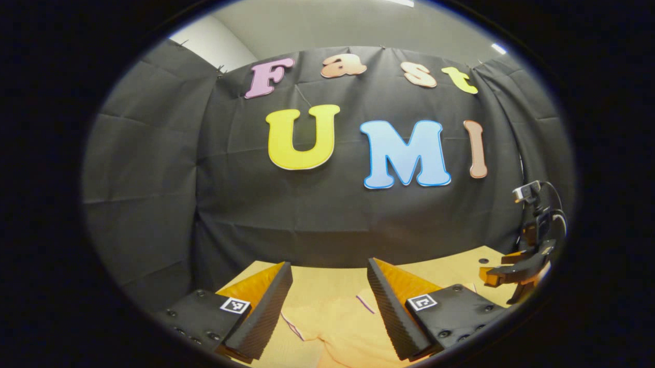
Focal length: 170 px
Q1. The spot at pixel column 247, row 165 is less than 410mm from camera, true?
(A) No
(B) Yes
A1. (A) No

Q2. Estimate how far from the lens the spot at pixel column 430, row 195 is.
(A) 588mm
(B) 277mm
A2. (A) 588mm

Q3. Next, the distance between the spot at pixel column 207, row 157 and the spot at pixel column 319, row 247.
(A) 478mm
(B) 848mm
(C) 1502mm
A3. (B) 848mm

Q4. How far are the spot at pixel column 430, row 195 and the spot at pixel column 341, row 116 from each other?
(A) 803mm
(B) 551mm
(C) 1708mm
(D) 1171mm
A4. (B) 551mm

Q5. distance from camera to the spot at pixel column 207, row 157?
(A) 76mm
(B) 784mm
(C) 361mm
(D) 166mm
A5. (B) 784mm

